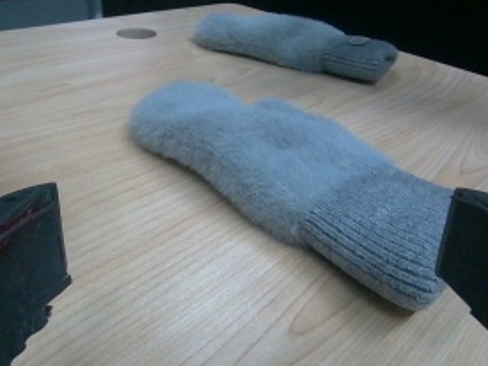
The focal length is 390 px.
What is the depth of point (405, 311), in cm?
16.6
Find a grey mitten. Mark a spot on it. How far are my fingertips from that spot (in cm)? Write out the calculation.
Where the fingertips would meet: pixel (247, 212), depth ≈ 11.4 cm
Grey mitten: pixel (293, 41), depth ≈ 40.5 cm
Forward = object depth − fingertip depth = 40.5 − 11.4 = 29.1 cm
Right of the fingertips ≈ 7.3 cm
Down from the fingertips ≈ -16.0 cm
Distance = √(forward² + right² + down²) = √(29.1² + 7.3² + (-16.0)²) = 34.0 cm
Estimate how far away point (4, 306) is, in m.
0.066
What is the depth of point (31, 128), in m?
0.273
